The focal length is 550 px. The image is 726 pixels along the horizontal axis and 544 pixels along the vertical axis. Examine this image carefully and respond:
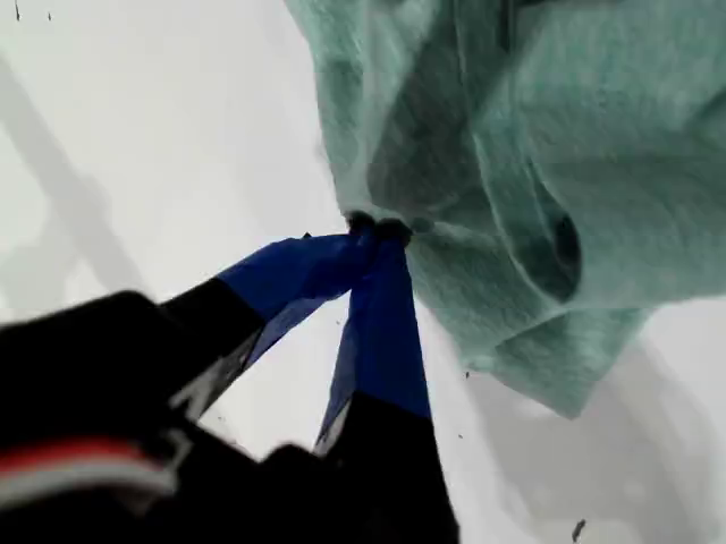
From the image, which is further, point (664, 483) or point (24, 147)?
point (24, 147)

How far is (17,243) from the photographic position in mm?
314

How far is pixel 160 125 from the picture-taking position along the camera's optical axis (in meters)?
0.231

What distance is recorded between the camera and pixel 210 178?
231mm

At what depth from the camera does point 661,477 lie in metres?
0.195

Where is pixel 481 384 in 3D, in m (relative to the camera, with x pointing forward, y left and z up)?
(0.213, -0.046, -0.043)

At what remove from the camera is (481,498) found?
0.781 ft

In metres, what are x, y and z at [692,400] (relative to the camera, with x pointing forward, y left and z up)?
(0.180, -0.107, -0.041)

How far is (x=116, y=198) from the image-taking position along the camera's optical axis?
10.30 inches

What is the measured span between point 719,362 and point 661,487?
0.176 feet

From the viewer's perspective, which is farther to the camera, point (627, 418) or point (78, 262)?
point (78, 262)

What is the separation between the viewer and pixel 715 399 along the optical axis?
6.96 inches

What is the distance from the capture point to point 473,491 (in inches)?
9.39

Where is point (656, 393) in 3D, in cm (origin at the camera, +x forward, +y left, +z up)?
(18.5, -9.8, -4.0)

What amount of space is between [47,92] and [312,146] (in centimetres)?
13.6

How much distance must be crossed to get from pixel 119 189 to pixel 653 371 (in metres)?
0.231

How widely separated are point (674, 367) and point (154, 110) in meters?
0.214

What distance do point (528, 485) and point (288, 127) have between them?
16.8 centimetres

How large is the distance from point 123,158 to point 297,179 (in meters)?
0.090

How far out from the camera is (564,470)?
0.212 meters
